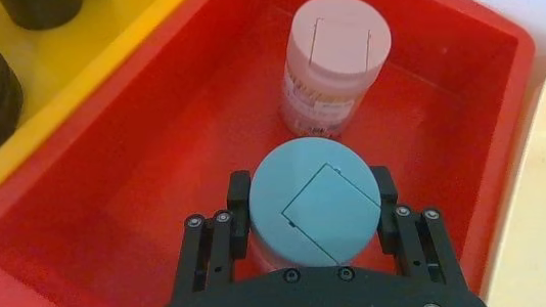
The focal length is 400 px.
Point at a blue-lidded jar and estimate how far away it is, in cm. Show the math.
Pixel: (319, 220)
Edges: (248, 202), (380, 202)
Apparent span = 380 - 248 = 132 px
Real span ≈ 4.7 cm
Distance = focal length × real span / apparent span = 400 × 4.7 / 132 = 14.2 cm
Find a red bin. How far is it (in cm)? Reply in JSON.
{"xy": [446, 53], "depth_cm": 25.9}
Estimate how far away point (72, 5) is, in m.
0.271
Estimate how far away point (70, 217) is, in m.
0.191
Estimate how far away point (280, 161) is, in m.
0.147
